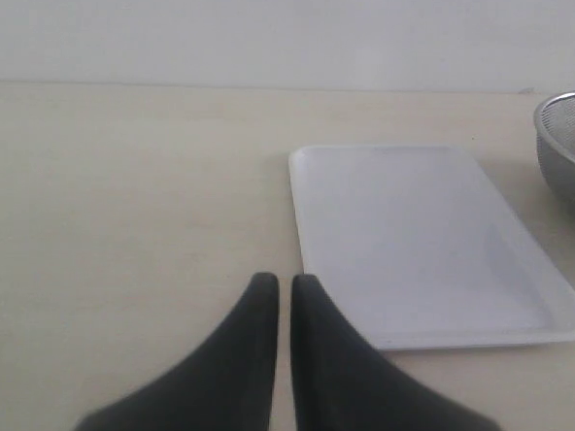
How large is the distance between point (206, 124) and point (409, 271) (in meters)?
0.308

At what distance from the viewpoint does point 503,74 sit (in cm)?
65.3

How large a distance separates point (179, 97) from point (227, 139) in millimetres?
131

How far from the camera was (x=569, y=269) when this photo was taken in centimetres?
38.2

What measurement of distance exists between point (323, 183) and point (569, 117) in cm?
23.8

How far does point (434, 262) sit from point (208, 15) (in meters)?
0.412

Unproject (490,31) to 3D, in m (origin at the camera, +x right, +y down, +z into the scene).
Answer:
(0.263, -0.238, 0.614)

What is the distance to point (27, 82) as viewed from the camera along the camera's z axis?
24.99 inches

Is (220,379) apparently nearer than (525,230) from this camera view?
Yes

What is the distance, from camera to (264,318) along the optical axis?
0.091 meters

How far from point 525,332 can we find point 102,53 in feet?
1.864

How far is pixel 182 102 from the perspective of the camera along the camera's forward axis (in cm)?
60.9

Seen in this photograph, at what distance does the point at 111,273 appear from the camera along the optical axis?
14.21 inches

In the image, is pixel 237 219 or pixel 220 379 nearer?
pixel 220 379

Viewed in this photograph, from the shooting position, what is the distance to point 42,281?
0.353 m

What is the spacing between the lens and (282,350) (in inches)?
4.20

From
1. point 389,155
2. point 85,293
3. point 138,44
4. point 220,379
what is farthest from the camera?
point 138,44

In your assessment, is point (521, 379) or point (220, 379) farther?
point (521, 379)

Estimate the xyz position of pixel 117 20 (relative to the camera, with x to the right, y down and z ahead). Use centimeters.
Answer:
(-21.0, -24.0, 58.7)

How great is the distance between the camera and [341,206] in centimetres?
43.9

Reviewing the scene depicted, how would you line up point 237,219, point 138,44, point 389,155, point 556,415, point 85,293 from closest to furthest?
point 556,415, point 85,293, point 237,219, point 389,155, point 138,44

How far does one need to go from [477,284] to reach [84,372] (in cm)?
27.8

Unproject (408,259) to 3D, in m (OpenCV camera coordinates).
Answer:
(0.097, 0.035, 0.384)
